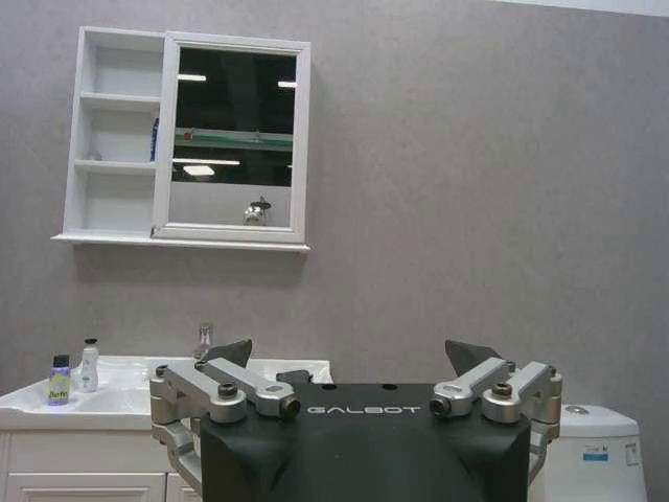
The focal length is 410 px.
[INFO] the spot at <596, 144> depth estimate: 1.47 m
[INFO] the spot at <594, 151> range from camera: 1.47 m
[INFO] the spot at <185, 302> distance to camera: 1.33 m
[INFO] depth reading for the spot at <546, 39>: 1.47 m
